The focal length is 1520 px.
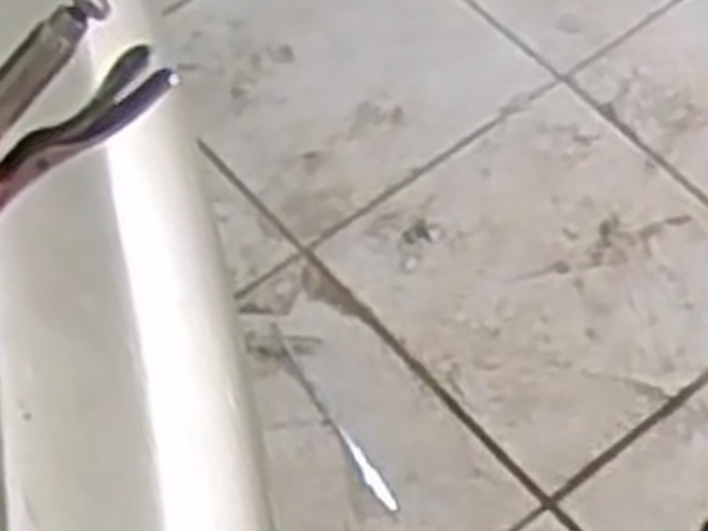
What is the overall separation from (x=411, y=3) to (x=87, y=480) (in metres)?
1.101

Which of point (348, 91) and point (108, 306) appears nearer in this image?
point (108, 306)

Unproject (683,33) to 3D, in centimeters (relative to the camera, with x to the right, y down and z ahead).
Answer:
(32.6, -23.0, 150.9)

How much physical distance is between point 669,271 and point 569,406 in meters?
0.173

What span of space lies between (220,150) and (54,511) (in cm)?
96.5

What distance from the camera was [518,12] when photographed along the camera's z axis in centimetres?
153.7

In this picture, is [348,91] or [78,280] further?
[348,91]

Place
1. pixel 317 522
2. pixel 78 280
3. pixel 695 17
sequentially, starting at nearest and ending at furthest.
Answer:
pixel 78 280, pixel 317 522, pixel 695 17

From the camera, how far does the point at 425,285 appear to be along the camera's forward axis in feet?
4.386

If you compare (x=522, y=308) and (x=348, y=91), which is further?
(x=348, y=91)

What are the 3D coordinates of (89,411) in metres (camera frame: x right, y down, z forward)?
(-0.090, 0.049, 0.514)

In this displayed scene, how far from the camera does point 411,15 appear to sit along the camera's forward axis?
1.528 metres

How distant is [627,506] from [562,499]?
0.051 m

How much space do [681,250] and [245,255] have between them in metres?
0.388

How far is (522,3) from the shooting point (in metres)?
1.545

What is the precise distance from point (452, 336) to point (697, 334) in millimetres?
208

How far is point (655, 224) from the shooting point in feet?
4.512

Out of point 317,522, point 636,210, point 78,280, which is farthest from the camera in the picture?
point 636,210

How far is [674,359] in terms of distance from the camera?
4.231 ft

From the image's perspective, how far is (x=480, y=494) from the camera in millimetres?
1212

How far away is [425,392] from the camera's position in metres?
1.272

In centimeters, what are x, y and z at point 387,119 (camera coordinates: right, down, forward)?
(3.2, -13.9, 145.3)

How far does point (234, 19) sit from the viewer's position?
5.095ft
